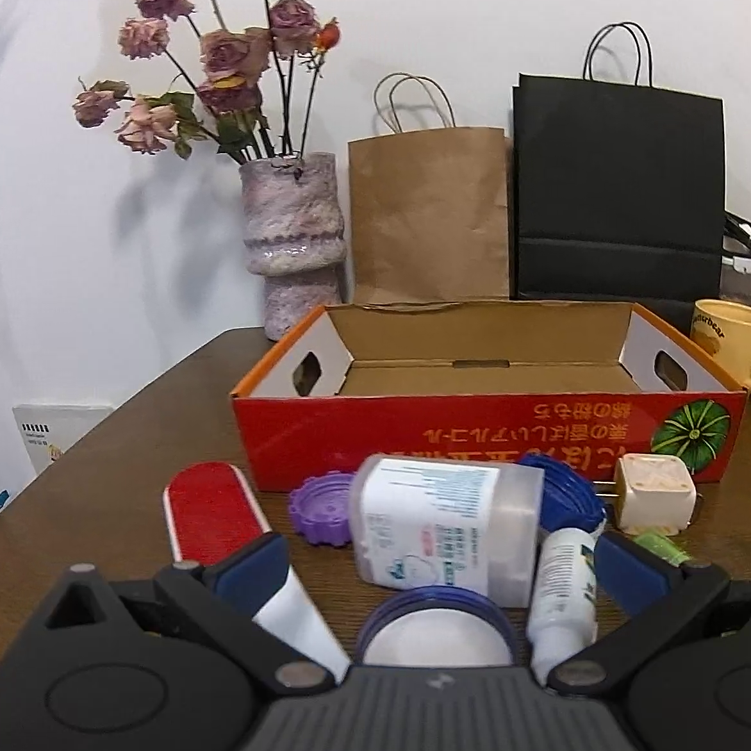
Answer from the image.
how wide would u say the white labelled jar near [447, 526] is Looks like 2.3 inches.
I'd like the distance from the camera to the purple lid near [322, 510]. It's about 10.0 inches away.
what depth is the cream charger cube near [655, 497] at Looks like 9.6 inches.
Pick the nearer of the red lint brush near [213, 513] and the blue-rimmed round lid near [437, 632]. The closer one is the blue-rimmed round lid.
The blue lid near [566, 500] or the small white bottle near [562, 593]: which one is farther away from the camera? That's the blue lid.
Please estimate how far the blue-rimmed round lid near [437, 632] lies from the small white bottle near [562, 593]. Just about 2.3 inches.
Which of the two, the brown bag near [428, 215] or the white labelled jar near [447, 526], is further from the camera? The brown bag.
